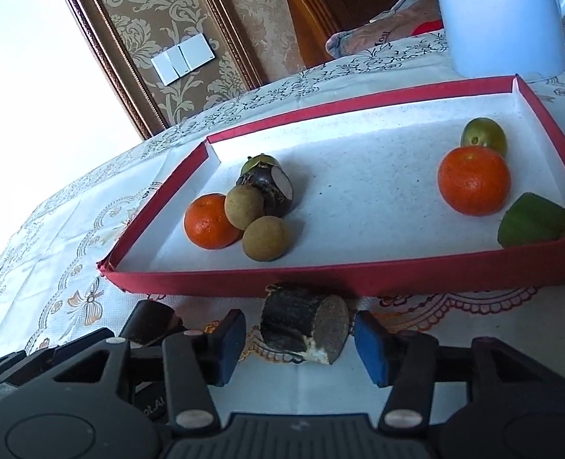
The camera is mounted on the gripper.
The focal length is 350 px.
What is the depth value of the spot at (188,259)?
27.2 cm.
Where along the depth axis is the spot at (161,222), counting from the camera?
31.2 cm.
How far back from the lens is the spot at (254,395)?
16.2 cm.
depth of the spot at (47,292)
34.7 cm.
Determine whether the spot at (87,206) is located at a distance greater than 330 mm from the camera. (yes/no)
Yes.
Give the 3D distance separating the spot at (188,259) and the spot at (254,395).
13.7 cm.
